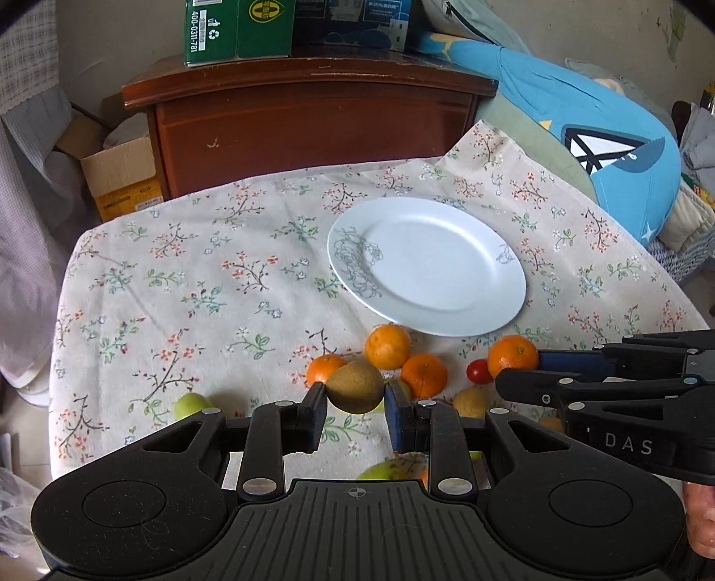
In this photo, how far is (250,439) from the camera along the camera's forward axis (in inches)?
3.15

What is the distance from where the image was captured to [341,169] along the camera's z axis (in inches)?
16.90

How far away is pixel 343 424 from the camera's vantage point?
0.712 ft

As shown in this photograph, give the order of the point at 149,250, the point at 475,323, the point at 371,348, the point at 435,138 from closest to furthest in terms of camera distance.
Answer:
the point at 371,348 < the point at 475,323 < the point at 149,250 < the point at 435,138

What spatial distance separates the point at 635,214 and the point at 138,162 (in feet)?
2.21

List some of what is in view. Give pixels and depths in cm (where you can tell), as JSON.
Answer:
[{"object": "blue cushion", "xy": [603, 147], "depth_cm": 28.0}, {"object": "brown wooden cabinet", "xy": [313, 125], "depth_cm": 36.8}, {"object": "white plate", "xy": [447, 232], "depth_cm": 37.0}, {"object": "cherry tomato", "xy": [479, 371]}, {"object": "brown kiwi", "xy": [355, 386], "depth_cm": 14.2}, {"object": "cardboard box", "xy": [121, 176], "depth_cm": 38.9}]

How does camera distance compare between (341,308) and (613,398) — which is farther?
(341,308)

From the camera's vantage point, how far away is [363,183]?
416 millimetres

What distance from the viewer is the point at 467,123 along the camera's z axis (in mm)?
448

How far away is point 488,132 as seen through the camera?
39.6cm

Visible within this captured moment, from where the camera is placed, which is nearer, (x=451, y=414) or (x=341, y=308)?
(x=451, y=414)

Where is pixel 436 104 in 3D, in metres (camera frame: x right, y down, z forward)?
(0.111, -0.292, 0.404)

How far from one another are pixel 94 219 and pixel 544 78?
0.72 metres

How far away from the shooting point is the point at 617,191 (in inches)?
11.11

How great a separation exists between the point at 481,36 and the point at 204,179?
0.50 m

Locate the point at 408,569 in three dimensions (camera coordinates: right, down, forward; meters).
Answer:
(0.008, 0.040, 0.040)

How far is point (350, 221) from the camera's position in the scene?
345mm

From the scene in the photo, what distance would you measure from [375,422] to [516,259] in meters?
0.24
